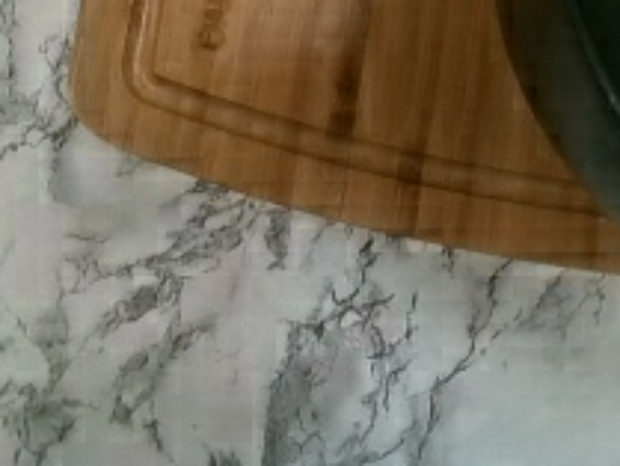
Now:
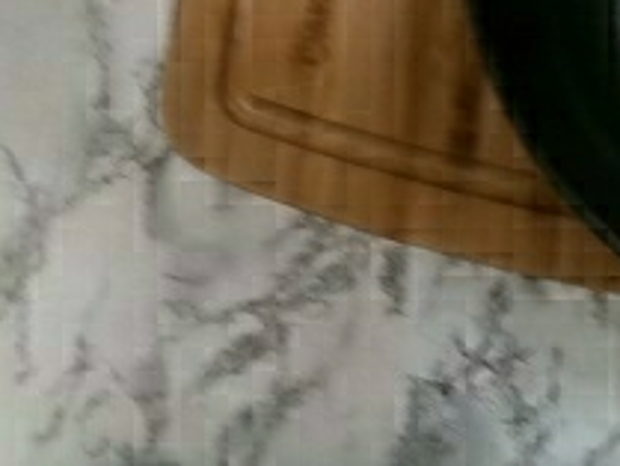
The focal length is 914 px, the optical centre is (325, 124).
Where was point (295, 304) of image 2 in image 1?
[187, 259]
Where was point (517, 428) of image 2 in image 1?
[377, 362]
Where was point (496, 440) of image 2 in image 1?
[359, 373]
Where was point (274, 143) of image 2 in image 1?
[173, 117]
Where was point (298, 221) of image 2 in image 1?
[192, 186]
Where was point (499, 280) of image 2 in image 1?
[368, 238]
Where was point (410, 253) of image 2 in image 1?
[292, 215]
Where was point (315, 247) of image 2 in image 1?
[208, 210]
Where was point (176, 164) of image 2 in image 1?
[80, 134]
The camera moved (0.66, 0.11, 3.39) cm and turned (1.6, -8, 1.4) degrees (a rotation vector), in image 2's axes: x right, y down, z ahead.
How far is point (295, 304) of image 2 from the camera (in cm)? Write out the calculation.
In image 1: (187, 259)
Lens distortion: small
Without the rotation = (187, 259) rotated by (-1.6, 8, -1.4) degrees = (319, 285)
Parallax in x = 319 - 295 = 24 px
Pixels from centre = 319 - 325 = -6 px
Depth = (focal length · move right - pixels from centre · move ahead) / parallax = (914 · 0.66 - (-6) · 3.39) / 24 = (603.24 - (-20.34)) / 24 = 623.58 / 24 = 26.0 cm
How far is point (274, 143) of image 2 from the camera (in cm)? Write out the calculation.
In image 1: (173, 117)
Lens distortion: small
Without the rotation = (173, 117) rotated by (-1.6, 8, -1.4) degrees = (302, 145)
Parallax in x = 302 - 274 = 28 px
Pixels from centre = 302 - 325 = -23 px
Depth = (focal length · move right - pixels from centre · move ahead) / parallax = (914 · 0.66 - (-23) · 3.39) / 28 = (603.24 - (-77.97)) / 28 = 681.21 / 28 = 24.3 cm
